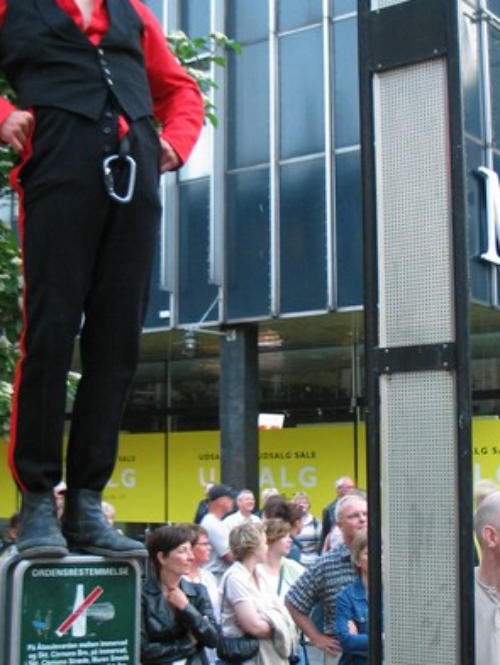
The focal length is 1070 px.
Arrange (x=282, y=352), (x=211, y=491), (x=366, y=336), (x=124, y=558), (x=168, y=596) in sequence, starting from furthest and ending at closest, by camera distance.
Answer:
(x=282, y=352) > (x=211, y=491) > (x=168, y=596) > (x=366, y=336) > (x=124, y=558)

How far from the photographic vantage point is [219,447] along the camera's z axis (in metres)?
18.5

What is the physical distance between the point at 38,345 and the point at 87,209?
1.11ft

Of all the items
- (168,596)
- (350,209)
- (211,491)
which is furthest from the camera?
(350,209)

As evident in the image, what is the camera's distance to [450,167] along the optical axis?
302cm

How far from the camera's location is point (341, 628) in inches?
220

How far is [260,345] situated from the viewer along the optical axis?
18421 mm

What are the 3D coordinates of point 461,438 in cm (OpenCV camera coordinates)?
(58, 29, 289)

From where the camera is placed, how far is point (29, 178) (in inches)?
99.5

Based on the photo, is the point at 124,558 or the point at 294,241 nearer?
the point at 124,558

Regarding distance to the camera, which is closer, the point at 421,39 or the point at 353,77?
the point at 421,39

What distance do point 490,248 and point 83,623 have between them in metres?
12.6

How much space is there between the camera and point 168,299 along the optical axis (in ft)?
54.7

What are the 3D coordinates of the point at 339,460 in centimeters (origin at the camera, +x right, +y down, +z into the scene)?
(159, 226, 1880)

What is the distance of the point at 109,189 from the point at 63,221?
0.43 ft

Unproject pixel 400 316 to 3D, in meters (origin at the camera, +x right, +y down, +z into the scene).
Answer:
(0.44, -0.05, 3.07)

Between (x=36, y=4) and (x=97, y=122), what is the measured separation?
13.7 inches

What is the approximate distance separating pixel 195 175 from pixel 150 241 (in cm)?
1406

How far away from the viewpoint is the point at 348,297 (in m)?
14.8

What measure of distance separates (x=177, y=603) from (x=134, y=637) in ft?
8.92

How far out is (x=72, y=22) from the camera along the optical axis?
259 cm

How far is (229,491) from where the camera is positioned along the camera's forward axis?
395 inches

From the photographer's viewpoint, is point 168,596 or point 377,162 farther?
point 168,596
